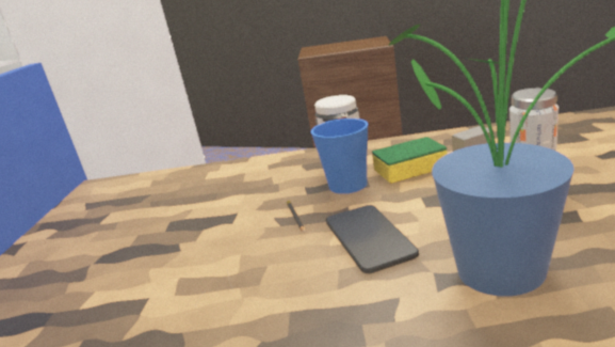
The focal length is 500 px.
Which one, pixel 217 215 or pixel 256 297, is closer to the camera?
pixel 256 297

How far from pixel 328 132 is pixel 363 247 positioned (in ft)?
0.847

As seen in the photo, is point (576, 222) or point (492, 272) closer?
point (492, 272)

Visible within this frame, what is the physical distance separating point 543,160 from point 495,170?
2.05 inches

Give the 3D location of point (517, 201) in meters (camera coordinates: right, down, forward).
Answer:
(0.187, 0.024, 0.425)

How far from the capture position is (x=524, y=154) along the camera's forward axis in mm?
504

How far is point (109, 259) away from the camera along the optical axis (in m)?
0.725

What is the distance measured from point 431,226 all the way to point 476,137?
0.259 metres

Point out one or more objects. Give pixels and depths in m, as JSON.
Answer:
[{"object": "phone", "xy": [371, 239], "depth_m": 0.628}, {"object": "cup", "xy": [343, 154], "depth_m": 0.752}, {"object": "sponge", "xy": [407, 158], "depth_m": 0.784}]

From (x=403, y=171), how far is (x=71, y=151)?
25.61 inches

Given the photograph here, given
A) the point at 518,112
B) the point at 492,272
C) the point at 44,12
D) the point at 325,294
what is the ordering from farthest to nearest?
the point at 44,12 → the point at 518,112 → the point at 325,294 → the point at 492,272

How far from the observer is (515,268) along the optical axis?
468 mm

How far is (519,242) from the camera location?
0.450m

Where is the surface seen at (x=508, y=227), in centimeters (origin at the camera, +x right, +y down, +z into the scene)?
(18.6, 5.0, 44.2)

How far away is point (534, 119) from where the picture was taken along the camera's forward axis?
0.631 meters

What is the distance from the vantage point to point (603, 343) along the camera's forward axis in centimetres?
40.6

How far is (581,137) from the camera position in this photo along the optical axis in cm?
83.2

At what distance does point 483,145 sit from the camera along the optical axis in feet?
1.788
